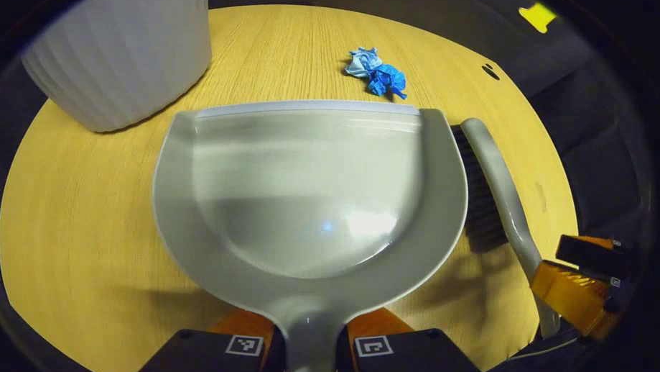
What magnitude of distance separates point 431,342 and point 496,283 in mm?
189

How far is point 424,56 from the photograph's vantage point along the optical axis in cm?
30.4

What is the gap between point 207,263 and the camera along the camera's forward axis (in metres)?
0.109

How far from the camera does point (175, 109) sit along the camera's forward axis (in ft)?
0.563

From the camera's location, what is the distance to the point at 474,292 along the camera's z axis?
0.549ft

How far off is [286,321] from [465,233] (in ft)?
0.596

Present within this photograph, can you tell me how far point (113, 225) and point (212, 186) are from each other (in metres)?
0.099

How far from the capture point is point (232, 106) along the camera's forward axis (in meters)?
0.144

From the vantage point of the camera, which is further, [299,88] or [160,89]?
[299,88]

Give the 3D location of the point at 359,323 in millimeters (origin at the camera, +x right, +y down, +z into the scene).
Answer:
(15, 71, 87)

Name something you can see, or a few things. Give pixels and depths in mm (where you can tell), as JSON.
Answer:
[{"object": "trash", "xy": [378, 73], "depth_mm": 219}, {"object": "dustpan", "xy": [309, 195], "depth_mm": 149}, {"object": "desk", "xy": [80, 231]}, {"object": "garbage bin", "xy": [130, 44]}]

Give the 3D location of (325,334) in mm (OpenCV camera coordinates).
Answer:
(0, 77, 84)

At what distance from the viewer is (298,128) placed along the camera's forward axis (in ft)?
0.499

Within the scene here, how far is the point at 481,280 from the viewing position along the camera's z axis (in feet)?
0.569

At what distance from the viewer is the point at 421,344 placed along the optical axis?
6.1cm

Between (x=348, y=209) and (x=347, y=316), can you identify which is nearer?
(x=347, y=316)

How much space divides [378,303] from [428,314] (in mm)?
97

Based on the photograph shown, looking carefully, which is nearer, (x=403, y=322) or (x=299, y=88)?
(x=403, y=322)
